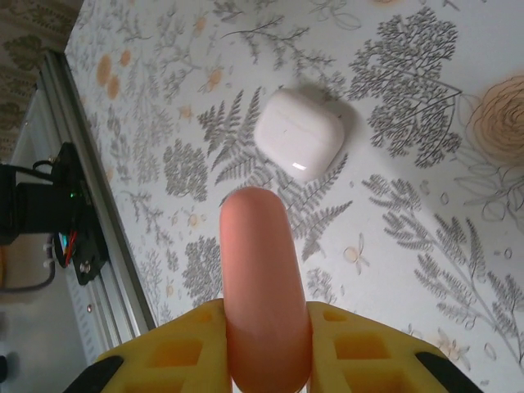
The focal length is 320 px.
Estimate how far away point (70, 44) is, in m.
0.48
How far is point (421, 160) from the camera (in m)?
0.16
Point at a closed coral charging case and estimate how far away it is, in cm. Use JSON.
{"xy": [264, 286], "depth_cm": 7.7}
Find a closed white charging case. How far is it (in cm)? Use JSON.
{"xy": [298, 133], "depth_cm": 18.6}
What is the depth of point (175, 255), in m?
0.29
